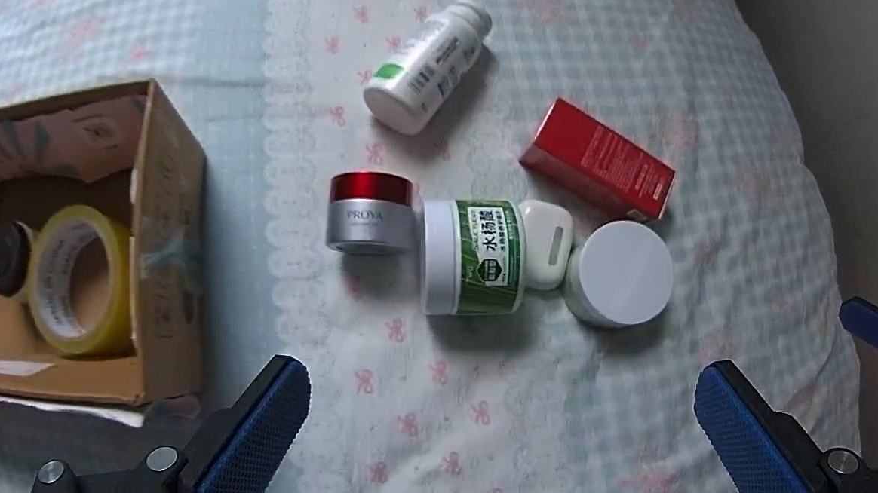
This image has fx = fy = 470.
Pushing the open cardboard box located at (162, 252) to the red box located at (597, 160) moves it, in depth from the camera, farther
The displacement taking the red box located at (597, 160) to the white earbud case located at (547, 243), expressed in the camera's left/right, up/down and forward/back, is 1.3 in to the left, 2.1 in down and 0.1 in forward.
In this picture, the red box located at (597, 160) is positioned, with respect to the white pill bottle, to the right.
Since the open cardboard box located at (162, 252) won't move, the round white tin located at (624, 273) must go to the left in the image to meet it.
